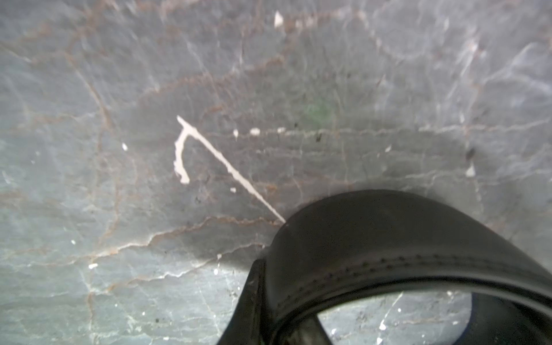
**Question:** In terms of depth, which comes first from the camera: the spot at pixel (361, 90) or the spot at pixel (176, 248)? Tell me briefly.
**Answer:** It's the spot at pixel (361, 90).

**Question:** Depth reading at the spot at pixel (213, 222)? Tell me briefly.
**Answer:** Looks like 8.3 cm.

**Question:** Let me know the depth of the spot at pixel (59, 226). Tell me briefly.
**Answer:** Depth: 8.4 cm.

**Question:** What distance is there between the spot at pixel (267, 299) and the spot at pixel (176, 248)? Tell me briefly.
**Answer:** Just about 4.8 cm.

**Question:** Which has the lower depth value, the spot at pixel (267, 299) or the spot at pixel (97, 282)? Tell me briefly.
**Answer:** I'd say the spot at pixel (267, 299).

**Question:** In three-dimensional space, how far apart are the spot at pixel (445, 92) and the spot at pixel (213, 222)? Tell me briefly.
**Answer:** About 9.8 cm apart.

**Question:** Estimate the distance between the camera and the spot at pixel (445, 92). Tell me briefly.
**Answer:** The depth is 6.6 cm.

